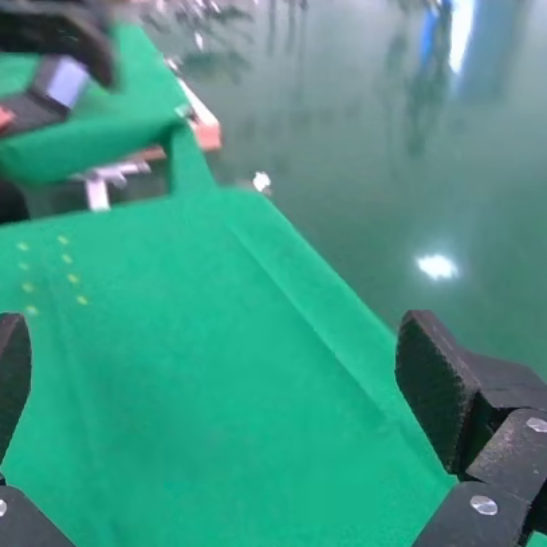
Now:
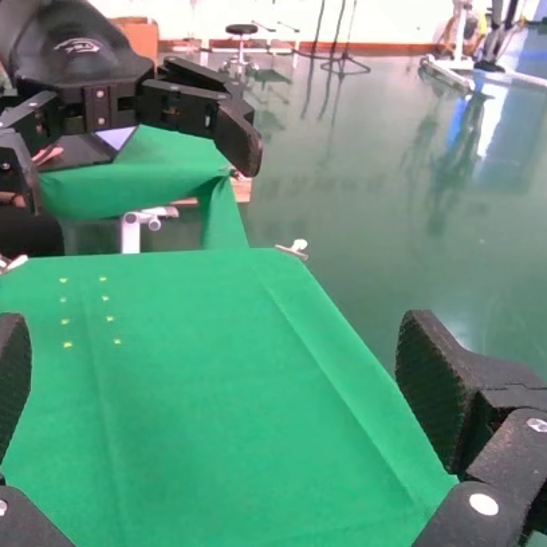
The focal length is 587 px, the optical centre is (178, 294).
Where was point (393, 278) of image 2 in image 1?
[374, 205]
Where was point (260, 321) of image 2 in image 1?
[229, 262]
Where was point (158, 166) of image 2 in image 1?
[113, 119]
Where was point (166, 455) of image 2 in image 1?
[141, 409]
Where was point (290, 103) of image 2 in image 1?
[254, 41]
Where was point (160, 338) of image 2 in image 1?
[128, 293]
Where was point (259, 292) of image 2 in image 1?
[226, 234]
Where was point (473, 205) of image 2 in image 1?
[450, 121]
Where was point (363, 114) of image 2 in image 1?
[331, 42]
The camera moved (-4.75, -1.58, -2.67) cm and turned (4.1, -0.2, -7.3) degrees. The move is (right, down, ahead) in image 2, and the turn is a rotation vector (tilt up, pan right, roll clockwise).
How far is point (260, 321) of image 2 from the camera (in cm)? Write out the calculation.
Same point in image 1: (229, 262)
Lens distortion: small
Corrected for the turn = (229, 262) rotated by (-4.1, 0.2, 7.3) degrees = (232, 311)
Parallax in x = 232 - 260 = -28 px
Pixels from centre = 232 - 178 = 54 px
Depth = (focal length × move right - pixels from centre × move ahead) / parallax = (587 × (-4.75) - 54 × (-2.67)) / (-28) = (-2788.25 - (-144.18)) / (-28) = -2644.07 / (-28) = 94.4 cm
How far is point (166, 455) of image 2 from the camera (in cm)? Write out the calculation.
Same point in image 1: (141, 409)
Lens distortion: small
Corrected for the turn = (141, 409) rotated by (-4.1, 0.2, 7.3) degrees = (125, 448)
Parallax in x = 125 - 166 = -41 px
Pixels from centre = 125 - 178 = -53 px
Depth = (focal length × move right - pixels from centre × move ahead) / parallax = (587 × (-4.75) - (-53) × (-2.67)) / (-41) = (-2788.25 - 141.51) / (-41) = -2929.76 / (-41) = 71.5 cm
